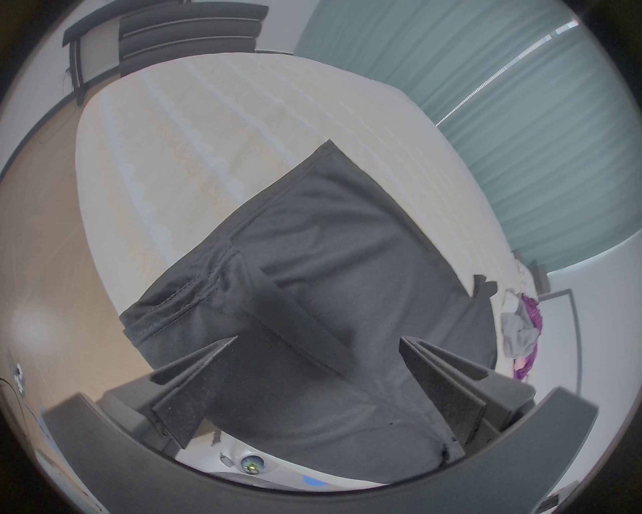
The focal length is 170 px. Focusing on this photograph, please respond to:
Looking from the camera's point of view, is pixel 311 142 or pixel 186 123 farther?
pixel 311 142

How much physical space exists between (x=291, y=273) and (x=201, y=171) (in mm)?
129

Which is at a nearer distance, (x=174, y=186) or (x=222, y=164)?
(x=174, y=186)

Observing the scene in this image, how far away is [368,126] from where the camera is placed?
0.307 metres

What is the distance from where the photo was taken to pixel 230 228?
13.2 cm

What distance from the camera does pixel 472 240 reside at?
0.392 metres

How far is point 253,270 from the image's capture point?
0.425ft

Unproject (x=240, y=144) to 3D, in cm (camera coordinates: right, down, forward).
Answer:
(-8.8, -12.3, 16.0)

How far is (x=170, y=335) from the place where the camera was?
0.288 feet

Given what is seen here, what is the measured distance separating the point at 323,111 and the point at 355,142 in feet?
0.273

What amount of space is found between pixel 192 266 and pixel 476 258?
58.1 centimetres

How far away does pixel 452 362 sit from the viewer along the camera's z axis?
0.178 feet

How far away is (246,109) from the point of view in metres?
0.181

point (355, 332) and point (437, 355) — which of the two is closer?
point (437, 355)

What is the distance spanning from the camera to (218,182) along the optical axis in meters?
0.139

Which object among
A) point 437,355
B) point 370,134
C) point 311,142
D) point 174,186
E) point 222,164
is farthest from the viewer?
point 370,134

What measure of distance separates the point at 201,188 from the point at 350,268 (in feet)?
0.519

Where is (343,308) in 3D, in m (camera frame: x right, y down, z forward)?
(0.021, 0.047, 0.154)

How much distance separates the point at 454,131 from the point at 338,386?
5.158ft

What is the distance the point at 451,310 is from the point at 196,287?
32.9 centimetres

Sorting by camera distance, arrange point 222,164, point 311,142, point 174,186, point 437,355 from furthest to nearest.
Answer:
point 311,142 → point 222,164 → point 174,186 → point 437,355

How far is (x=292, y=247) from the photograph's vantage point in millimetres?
150

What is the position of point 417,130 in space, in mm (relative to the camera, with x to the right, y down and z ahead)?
(363, -471, 503)
